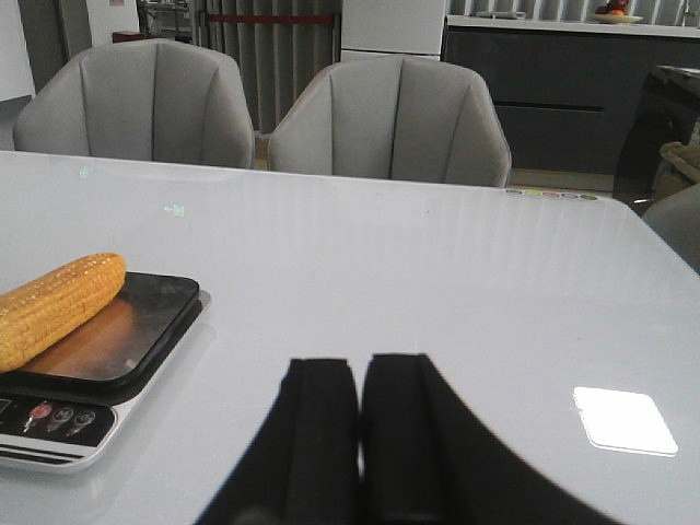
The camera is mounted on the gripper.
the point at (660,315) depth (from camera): 20.8 inches.
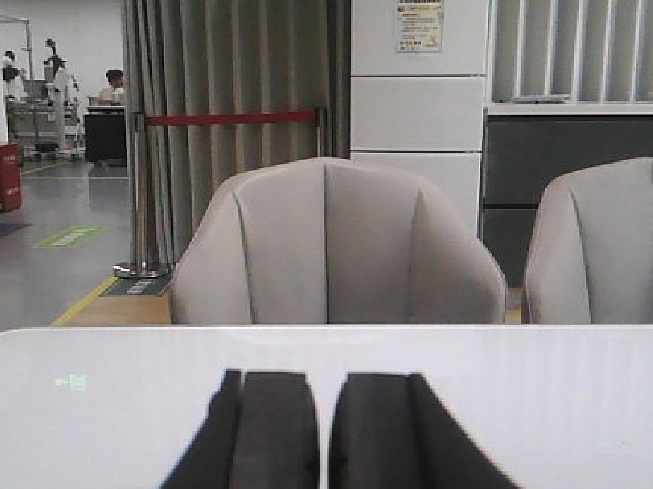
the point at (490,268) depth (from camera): 43.6 inches.
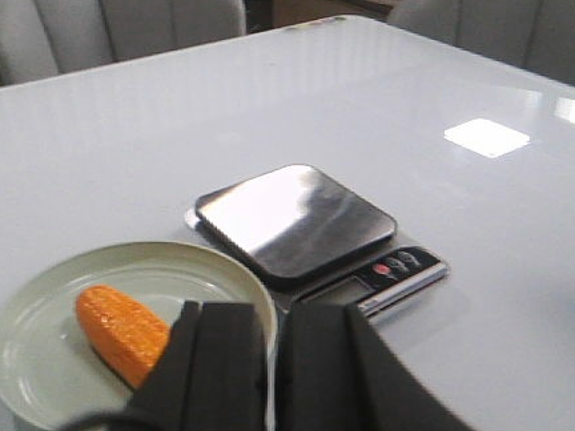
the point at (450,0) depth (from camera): 47.2 inches.
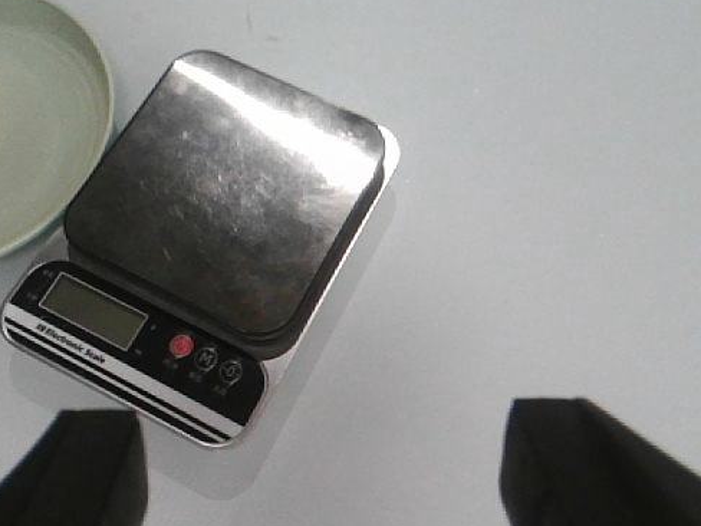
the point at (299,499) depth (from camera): 13.9 inches.
